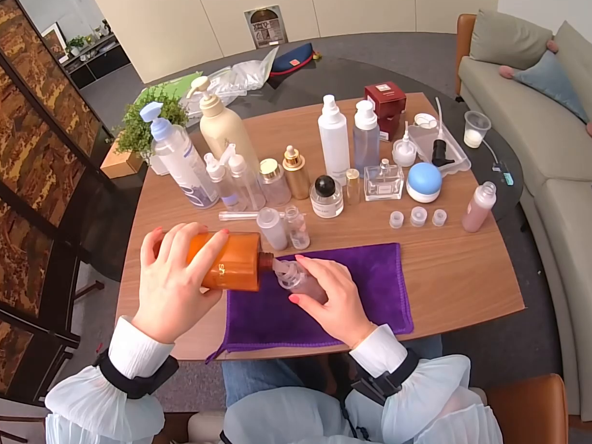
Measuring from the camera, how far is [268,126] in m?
0.67

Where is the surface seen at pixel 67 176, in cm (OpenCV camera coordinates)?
(-120.3, -26.5, 122.7)

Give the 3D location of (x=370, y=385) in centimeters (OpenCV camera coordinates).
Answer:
(11.1, 23.1, 37.0)

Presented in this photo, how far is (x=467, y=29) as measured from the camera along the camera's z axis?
100.5 centimetres

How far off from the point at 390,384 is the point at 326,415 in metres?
0.20

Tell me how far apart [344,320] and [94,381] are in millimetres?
312

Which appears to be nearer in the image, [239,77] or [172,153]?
[172,153]

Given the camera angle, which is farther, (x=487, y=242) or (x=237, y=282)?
(x=487, y=242)

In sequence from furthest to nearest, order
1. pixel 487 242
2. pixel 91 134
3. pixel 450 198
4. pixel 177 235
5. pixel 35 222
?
pixel 91 134, pixel 35 222, pixel 450 198, pixel 487 242, pixel 177 235

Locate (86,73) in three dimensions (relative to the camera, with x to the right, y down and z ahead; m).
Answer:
(-2.638, -1.994, 2.772)

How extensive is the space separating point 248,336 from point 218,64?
7.563ft

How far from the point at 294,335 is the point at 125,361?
0.801 ft

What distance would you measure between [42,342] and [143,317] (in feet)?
3.95

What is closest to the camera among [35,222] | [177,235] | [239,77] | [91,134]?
[177,235]

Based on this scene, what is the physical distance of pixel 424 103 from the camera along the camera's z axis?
0.66m

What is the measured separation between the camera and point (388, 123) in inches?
21.92

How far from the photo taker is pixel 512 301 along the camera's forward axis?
376 mm

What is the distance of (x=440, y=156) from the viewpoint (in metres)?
0.51

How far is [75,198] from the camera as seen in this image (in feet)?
4.47

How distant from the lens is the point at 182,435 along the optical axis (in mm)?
524

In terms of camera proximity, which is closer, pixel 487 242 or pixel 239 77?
pixel 487 242

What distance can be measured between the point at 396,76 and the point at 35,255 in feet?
5.19

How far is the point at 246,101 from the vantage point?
2.715 feet
